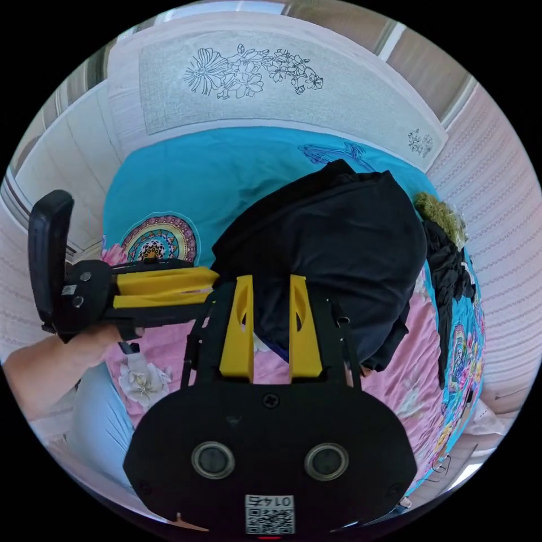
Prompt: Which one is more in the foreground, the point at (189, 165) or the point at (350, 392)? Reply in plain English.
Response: Weighing the point at (189, 165) against the point at (350, 392) for camera distance, the nearer is the point at (350, 392).

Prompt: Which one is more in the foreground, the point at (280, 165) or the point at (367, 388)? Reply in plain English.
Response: Weighing the point at (280, 165) against the point at (367, 388) for camera distance, the nearer is the point at (367, 388).

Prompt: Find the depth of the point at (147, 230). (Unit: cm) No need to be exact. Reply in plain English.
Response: The estimated depth of the point at (147, 230) from the camera is 28 cm.

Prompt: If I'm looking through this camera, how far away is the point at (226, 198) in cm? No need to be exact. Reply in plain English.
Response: In camera coordinates, the point at (226, 198) has a depth of 33 cm.

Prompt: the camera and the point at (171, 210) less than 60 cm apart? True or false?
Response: True.

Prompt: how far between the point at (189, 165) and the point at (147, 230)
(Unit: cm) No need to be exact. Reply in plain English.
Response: The direct distance between the point at (189, 165) and the point at (147, 230) works out to 21 cm.

